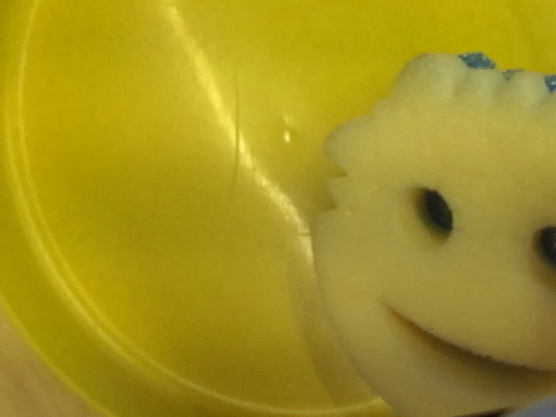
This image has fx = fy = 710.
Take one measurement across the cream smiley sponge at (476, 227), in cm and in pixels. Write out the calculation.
Actual size ~ 9.4 cm
Endpoints: (399, 412), (541, 74)
Size in pixels = sqrt((541 - 399)**2 + (412 - 74)**2) = 367 px
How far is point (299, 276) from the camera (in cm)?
27.7
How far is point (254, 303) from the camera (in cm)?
28.1
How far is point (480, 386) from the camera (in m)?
0.181
